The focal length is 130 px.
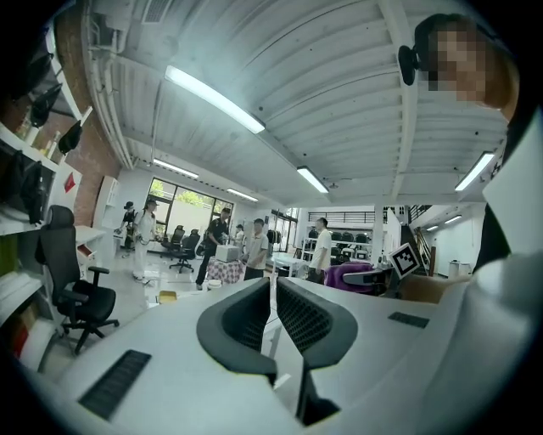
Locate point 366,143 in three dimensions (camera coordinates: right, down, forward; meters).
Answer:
(1.632, -1.273, 1.741)

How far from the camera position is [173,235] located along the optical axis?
13.376 feet

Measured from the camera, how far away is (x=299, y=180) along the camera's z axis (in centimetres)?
366.5

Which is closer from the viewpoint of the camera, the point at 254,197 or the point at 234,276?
the point at 234,276

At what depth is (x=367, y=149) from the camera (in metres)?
1.866

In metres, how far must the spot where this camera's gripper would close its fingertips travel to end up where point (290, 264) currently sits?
3.448

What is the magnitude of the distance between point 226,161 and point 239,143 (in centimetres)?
92.0

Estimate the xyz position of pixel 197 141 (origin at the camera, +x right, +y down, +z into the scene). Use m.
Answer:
(-1.645, -1.654, 2.347)

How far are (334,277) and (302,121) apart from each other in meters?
2.127

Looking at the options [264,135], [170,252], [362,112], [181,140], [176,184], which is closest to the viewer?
[362,112]

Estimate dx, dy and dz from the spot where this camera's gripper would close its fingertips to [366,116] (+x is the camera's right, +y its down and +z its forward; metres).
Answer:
(1.293, -1.443, 1.162)

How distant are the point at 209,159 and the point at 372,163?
3.954 metres

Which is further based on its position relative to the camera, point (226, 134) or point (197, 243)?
point (197, 243)

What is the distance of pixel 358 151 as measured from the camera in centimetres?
200.1

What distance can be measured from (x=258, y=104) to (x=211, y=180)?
12.722 feet

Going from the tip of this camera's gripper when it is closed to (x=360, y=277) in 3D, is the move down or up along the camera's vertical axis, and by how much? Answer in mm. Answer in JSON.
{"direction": "down", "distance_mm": 97}

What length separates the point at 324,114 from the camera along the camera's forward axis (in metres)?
1.450

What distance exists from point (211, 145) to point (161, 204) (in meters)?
3.526

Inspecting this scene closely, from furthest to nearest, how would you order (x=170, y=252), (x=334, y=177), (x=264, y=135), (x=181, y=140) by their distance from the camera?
(x=170, y=252) > (x=334, y=177) > (x=181, y=140) > (x=264, y=135)

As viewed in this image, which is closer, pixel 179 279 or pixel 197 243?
pixel 179 279

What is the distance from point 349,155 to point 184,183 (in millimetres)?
5529

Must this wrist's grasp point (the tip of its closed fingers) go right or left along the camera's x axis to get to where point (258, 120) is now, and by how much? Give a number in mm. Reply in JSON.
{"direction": "left", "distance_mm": 176}

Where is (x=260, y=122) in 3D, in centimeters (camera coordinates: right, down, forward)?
(-14.0, -115.4, 136.6)

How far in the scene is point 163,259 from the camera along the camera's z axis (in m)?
3.269

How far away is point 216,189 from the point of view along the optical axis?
217.61 inches

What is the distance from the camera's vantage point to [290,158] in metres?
2.440

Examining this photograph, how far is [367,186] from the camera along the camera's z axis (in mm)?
3161
